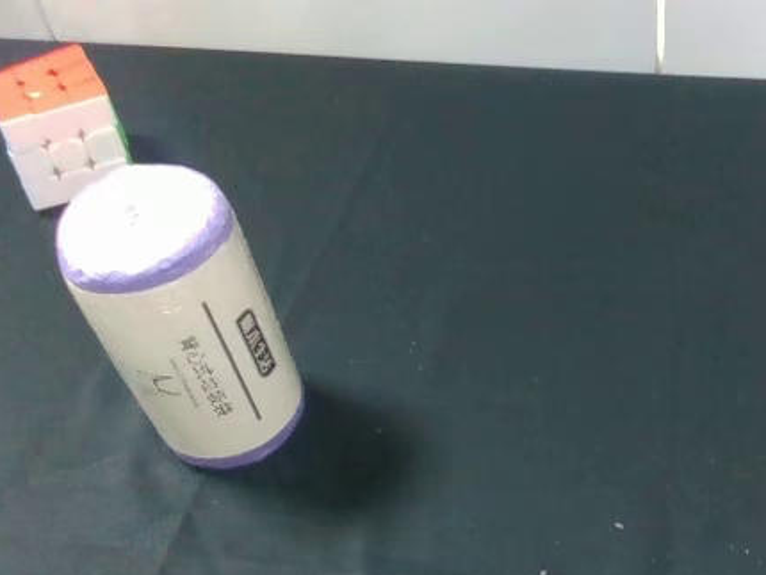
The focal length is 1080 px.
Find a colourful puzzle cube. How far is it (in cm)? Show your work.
Pixel: (50, 105)
Edges: (7, 147), (111, 104)
Span in pixels = sqrt((111 - 7)^2 + (147 - 104)^2) = 113 px
Actual span ≈ 6.1 cm
Depth = focal length * actual span / span in pixels = 1080 * 6.1 / 113 = 58.3 cm
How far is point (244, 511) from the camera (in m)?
0.464
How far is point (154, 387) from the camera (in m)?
0.438
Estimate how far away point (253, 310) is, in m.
0.434
